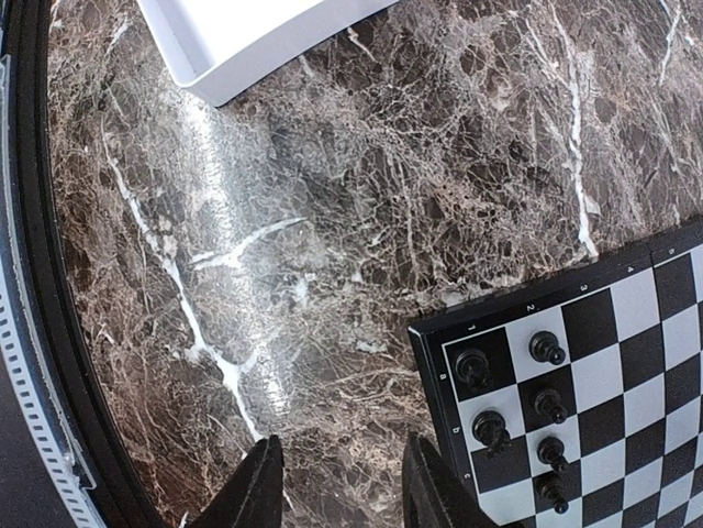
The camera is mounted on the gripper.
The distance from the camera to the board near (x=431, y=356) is 17.6 cm.
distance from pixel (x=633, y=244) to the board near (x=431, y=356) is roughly 13.2 cm
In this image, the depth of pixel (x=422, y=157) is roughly 18.7 cm.
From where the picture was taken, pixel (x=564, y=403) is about 16.8 cm away.
